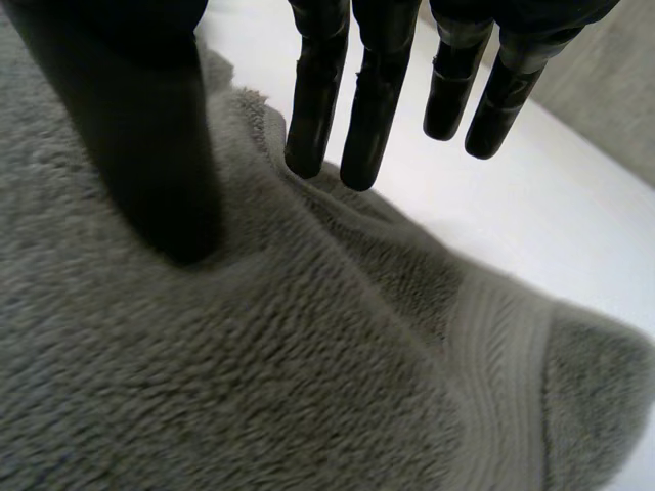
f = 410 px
Q: which one is more distant point (610,205) or point (295,43)
A: point (295,43)
Q: please estimate depth for point (509,257)
I need it in cm.
A: 38.4 centimetres
Q: Tell me the distance from the viewpoint to point (419,211). I need it in cm.
A: 40.6 centimetres
